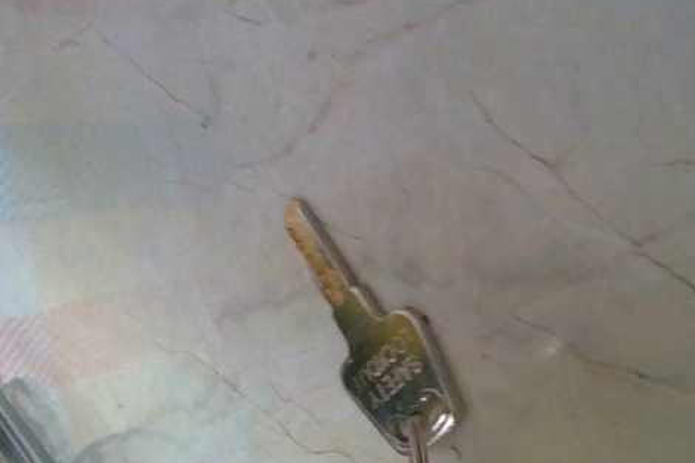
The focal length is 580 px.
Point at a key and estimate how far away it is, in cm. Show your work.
Location: (394, 373)
Edges: (315, 215), (429, 443)
Size in the image = √((429 - 315)² + (443 - 215)²) = 255 px
Physical size ≈ 4.7 cm
Depth = focal length × physical size / size in the image = 580 × 4.7 / 255 = 10.7 cm
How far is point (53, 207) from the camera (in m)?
0.213
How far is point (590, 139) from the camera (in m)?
0.070
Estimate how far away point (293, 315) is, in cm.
12.3
